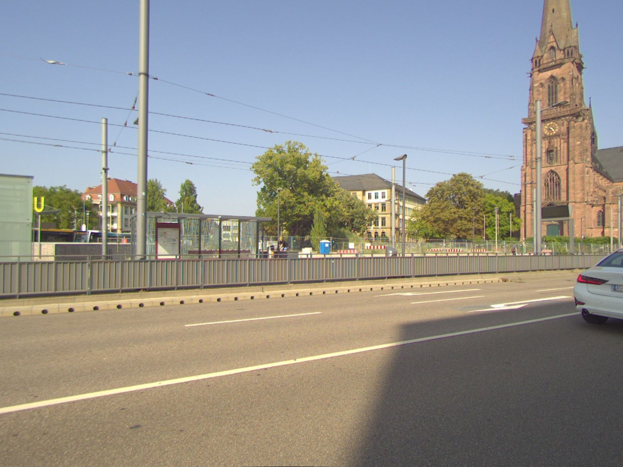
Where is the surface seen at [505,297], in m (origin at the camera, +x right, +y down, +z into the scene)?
(5.37, 1.70, 10.92)

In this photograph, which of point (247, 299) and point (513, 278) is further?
point (513, 278)

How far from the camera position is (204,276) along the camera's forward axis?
10.7 meters

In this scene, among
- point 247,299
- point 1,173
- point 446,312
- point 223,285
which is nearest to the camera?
point 446,312

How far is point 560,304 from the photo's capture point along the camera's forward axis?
21.3 feet

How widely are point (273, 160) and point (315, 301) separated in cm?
6472

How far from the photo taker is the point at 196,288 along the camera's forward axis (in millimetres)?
10389

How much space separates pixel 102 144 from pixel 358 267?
46.1 feet

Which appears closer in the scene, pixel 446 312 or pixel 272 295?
pixel 446 312

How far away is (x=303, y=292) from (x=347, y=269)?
251cm

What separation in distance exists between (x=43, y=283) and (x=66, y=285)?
48 centimetres

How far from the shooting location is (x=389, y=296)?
1109 centimetres

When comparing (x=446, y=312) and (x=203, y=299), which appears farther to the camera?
(x=203, y=299)

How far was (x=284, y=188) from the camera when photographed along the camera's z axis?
69080 millimetres

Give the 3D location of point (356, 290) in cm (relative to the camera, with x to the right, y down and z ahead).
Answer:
(148, 180, 1273)

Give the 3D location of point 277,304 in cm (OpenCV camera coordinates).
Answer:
(-85, 168, 948)

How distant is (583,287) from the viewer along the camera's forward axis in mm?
6439

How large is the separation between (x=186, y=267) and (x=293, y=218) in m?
63.5

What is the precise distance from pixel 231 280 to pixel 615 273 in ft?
28.5

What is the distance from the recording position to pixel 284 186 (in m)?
73.5

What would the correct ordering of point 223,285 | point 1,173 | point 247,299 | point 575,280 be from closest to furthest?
point 575,280
point 247,299
point 223,285
point 1,173

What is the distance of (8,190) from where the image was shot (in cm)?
1682

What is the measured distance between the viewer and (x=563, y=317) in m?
6.62
